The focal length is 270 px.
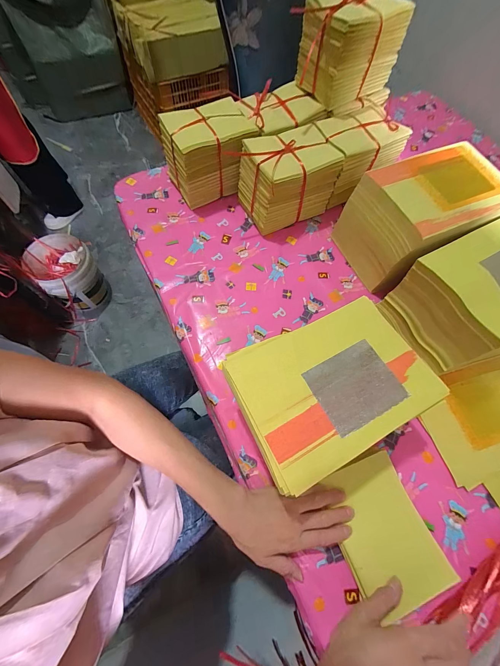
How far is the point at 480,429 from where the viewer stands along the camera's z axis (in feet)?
1.450

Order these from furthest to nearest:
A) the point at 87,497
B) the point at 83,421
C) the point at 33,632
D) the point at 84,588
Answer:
the point at 83,421
the point at 87,497
the point at 84,588
the point at 33,632

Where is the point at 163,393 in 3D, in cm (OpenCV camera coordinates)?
(-19.8, 14.0, 61.8)

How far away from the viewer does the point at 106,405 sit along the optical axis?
0.304 metres

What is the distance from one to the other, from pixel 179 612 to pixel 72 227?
70.11 inches

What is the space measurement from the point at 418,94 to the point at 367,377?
93.6cm

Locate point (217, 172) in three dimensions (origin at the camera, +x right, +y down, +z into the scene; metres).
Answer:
(-0.066, -0.329, 0.548)

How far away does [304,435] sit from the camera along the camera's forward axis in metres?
0.305

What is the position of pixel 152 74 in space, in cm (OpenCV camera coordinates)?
(-51.2, -135.9, 140.9)

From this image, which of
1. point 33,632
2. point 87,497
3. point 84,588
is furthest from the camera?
point 87,497

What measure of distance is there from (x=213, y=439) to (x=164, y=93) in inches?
71.26

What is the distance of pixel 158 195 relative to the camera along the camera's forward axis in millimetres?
611

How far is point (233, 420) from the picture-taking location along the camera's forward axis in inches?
16.89

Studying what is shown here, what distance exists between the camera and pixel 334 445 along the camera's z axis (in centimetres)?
30.3

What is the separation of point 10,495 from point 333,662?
1.106ft

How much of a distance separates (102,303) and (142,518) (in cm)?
114.8

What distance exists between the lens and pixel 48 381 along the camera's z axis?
0.270 metres

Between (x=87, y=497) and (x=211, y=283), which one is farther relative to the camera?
(x=211, y=283)

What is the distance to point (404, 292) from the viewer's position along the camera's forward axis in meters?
0.441

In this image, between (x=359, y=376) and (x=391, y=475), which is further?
(x=391, y=475)

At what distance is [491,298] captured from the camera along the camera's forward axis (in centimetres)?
37.4

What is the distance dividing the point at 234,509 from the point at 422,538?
25.5cm
